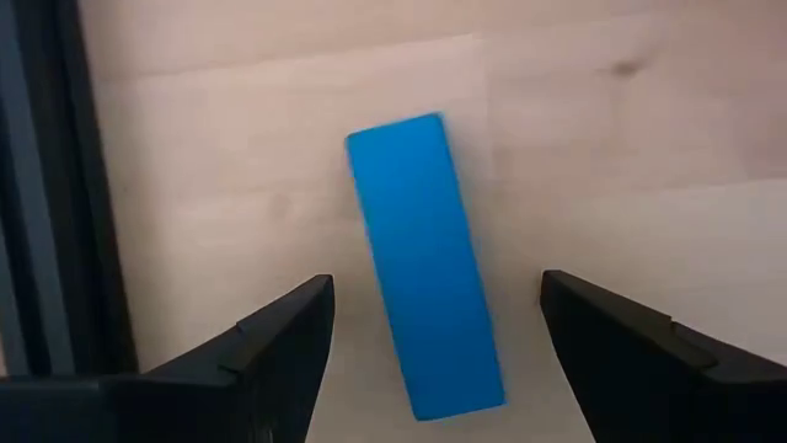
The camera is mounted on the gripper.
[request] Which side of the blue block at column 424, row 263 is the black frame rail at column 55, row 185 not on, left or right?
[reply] right
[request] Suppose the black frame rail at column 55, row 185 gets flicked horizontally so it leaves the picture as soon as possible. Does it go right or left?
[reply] left
